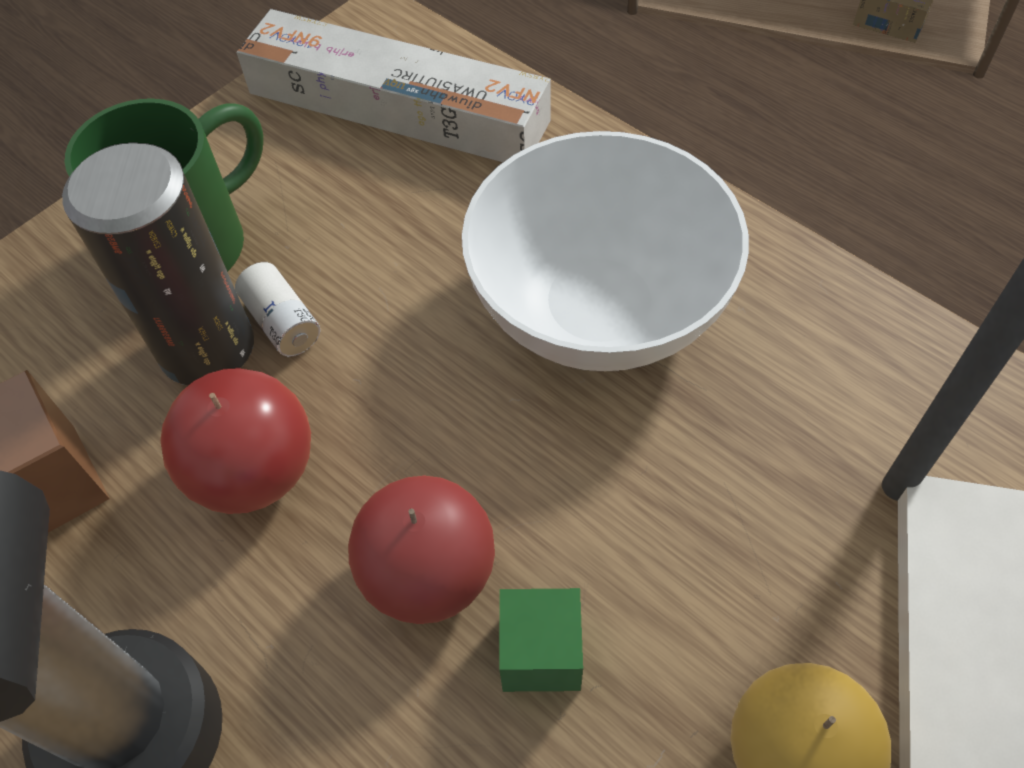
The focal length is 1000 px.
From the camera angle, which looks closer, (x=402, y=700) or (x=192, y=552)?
(x=402, y=700)

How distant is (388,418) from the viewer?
525mm

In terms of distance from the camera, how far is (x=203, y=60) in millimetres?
2034

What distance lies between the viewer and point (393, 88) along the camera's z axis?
607mm

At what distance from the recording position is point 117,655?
0.38 meters

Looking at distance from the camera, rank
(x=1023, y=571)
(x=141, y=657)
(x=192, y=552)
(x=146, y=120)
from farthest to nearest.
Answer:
(x=146, y=120)
(x=192, y=552)
(x=1023, y=571)
(x=141, y=657)

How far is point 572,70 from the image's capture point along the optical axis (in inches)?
78.10

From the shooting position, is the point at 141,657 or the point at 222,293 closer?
the point at 141,657

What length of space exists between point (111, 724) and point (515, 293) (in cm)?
29.3

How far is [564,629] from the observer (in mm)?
426

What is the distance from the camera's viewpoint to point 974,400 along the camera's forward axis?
1.343 ft

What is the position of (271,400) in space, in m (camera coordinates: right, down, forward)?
(-0.112, 0.008, 0.465)

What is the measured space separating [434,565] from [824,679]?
164 mm

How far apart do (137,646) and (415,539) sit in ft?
0.42

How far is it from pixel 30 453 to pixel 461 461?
0.662 ft

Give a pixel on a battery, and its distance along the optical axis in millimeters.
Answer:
(277, 309), 533 millimeters

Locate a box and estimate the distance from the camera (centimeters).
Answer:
(396,86), 60.8 centimeters

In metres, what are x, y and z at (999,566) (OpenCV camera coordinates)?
(0.223, 0.083, 0.456)

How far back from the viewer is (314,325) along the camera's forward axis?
1.764 ft
